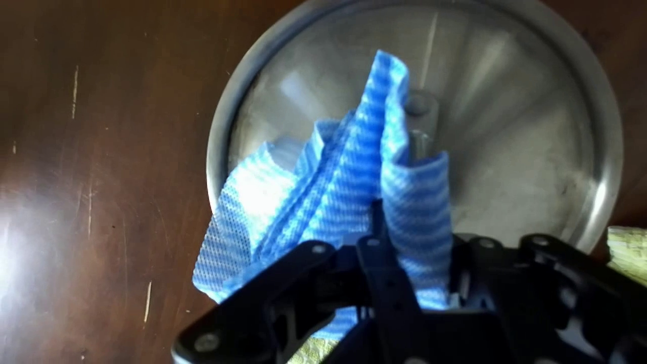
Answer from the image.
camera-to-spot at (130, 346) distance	33.9 cm
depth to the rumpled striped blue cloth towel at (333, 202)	15.0 cm
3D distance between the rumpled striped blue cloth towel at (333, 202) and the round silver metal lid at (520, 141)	10.0 cm
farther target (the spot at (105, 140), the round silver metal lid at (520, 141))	the spot at (105, 140)
